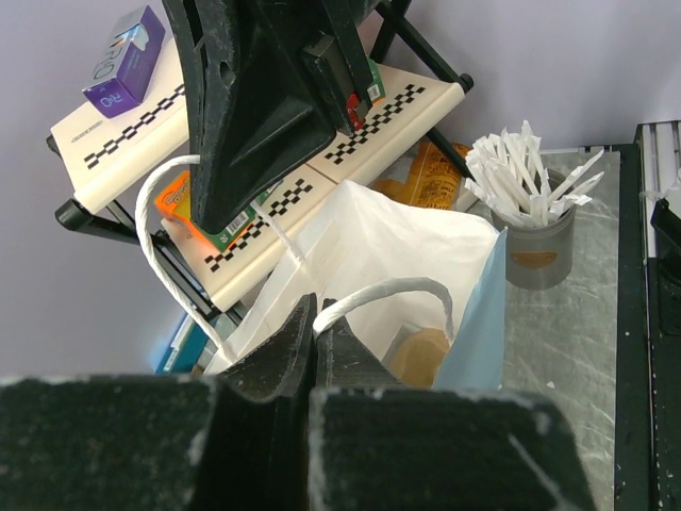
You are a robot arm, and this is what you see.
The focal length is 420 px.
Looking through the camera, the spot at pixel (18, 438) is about 3 centimetres away.
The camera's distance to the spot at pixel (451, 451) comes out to 3 centimetres.
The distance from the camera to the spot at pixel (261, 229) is 58 centimetres.
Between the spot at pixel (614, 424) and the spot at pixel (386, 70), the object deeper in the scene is the spot at pixel (386, 70).
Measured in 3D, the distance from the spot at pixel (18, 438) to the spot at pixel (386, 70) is 75 centimetres.
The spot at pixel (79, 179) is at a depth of 42 centimetres.
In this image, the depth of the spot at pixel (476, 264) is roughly 22 centimetres.
